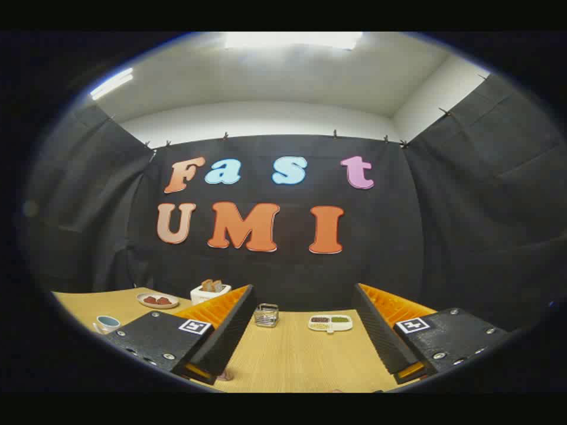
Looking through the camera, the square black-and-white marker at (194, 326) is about 74 millimeters away.
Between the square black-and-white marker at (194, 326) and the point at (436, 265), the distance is 1113 millimeters.
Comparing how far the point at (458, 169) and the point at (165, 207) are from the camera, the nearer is the point at (458, 169).
